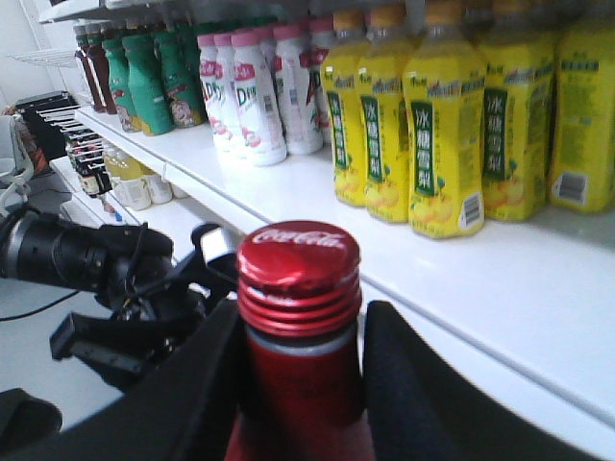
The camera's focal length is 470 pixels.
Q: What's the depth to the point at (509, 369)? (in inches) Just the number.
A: 11.8
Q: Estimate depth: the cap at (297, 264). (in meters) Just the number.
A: 0.095
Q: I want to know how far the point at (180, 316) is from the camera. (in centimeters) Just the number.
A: 30.0
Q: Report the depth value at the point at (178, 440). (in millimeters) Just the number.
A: 61
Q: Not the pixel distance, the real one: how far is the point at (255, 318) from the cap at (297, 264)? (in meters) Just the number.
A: 0.014
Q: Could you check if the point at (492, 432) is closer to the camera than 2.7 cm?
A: No.
